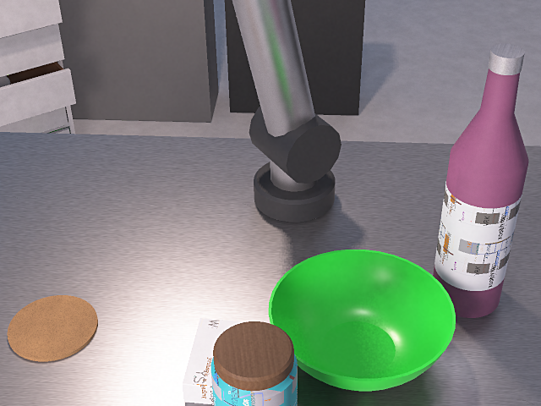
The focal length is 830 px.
Query: How much is the distance from the coaster at (52,328) to the bowl at (363,318) (centimetres)? Round it. Number only.
Result: 33
Query: So how far is pixel (106,65) from pixel (295,73) (centimetres)? Round it. Number only.
Result: 171
Query: Find the depth of the jar at (254,366). Give it in centimetres. Round it. Number only.
Result: 65
Query: Tell me the distance from the viewpoint to the bowl at (363,318). Give it in centimetres. Round it. Number only.
Result: 90
Query: How far is pixel (9,256) from where the picture was taken (centimetres)? Round it. Number only.
Result: 100
